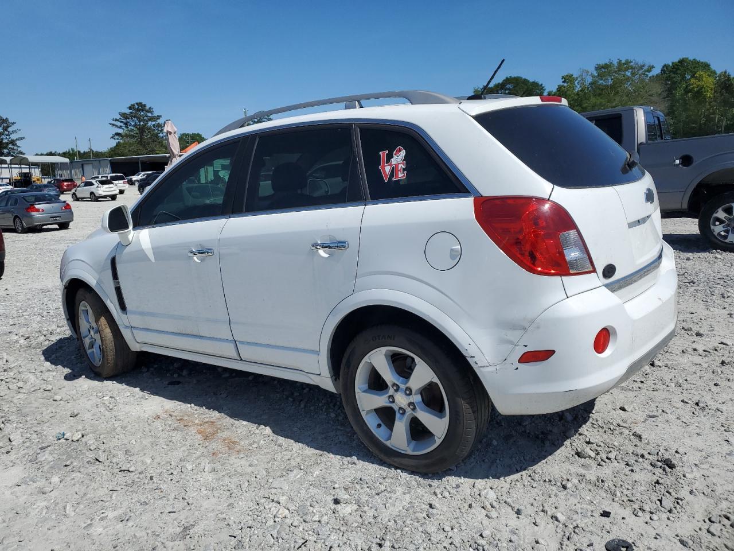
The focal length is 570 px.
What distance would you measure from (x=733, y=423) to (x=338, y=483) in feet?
7.25

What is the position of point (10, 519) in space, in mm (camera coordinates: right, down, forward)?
(-1739, 1186, 2768)

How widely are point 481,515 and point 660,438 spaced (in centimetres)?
119

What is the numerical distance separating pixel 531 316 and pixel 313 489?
4.52 ft

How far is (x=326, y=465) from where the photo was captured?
9.96ft

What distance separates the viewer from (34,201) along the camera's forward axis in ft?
65.0

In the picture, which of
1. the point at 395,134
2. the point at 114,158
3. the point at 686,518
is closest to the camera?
the point at 686,518

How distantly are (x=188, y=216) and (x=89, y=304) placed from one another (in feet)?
4.59

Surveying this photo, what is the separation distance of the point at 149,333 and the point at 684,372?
3739 millimetres

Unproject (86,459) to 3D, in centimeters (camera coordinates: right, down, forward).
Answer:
(-163, 107, 331)

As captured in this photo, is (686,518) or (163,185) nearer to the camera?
(686,518)

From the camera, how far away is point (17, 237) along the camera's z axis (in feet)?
60.7

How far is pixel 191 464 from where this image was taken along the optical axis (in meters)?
3.16

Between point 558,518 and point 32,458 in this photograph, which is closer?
point 558,518

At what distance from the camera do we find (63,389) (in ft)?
14.5

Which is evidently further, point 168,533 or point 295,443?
point 295,443

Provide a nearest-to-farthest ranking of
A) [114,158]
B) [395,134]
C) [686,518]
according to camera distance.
1. [686,518]
2. [395,134]
3. [114,158]

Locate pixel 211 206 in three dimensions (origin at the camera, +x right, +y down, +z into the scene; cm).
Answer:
(-98, -44, 361)

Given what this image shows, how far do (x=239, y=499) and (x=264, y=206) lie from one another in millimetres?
1585

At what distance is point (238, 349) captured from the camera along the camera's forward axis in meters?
3.48

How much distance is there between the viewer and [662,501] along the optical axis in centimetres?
250

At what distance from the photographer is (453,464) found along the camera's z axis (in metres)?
2.75

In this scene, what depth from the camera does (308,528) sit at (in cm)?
252
